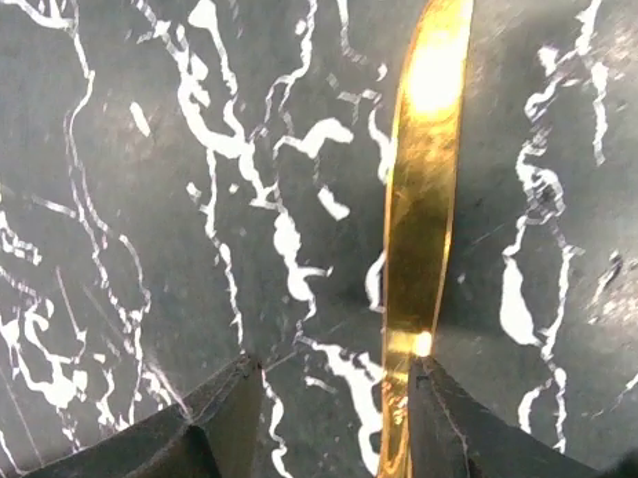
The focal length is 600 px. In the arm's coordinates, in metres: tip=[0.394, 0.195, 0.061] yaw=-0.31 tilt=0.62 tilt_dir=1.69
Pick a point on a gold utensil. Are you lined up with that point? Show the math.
Gold utensil: pixel (419, 194)
Going straight down, the gripper lands at: (377, 308)
Error right in the picture ≈ 0.013 m
Error up in the picture ≈ 0.037 m
Picture right, in the arm's axes = (cos(yaw), sin(yaw)) = (cos(-0.31), sin(-0.31)) = (0.952, -0.305)
Picture up, in the arm's axes = (-sin(yaw), cos(yaw)) = (0.305, 0.952)
Move = error right × picture right + error up × picture up = 0.013 × (0.952, -0.305) + 0.037 × (0.305, 0.952) = (0.024, 0.031) m
New position = tip + move = (0.394, 0.195) + (0.024, 0.031) = (0.418, 0.226) m
Length of the move = √(0.024² + 0.031²) = 0.039 m
Lined up (within 0.02 m)? 0.039 ≥ 0.02, so no
